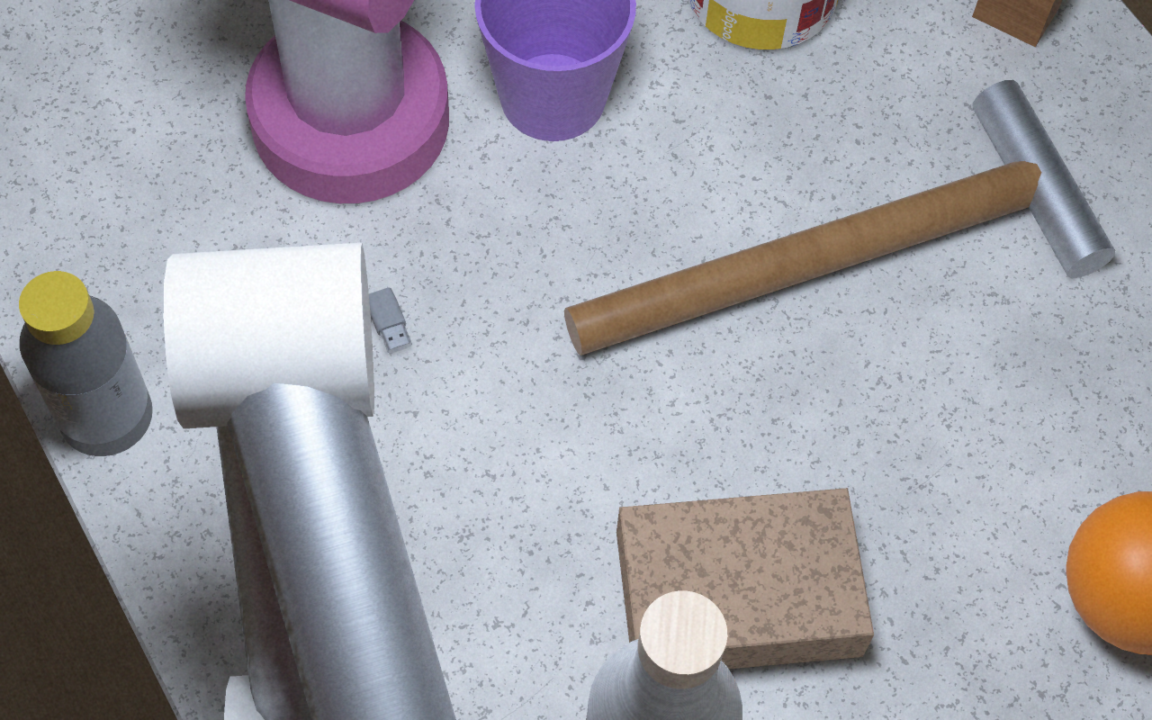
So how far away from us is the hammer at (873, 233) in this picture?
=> 38.1 in
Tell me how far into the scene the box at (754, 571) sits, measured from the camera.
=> 34.4 in
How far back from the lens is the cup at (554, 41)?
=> 40.5 in
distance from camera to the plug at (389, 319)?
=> 37.6 in
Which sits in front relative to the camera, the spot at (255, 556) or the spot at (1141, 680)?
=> the spot at (255, 556)
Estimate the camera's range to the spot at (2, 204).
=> 38.9 in
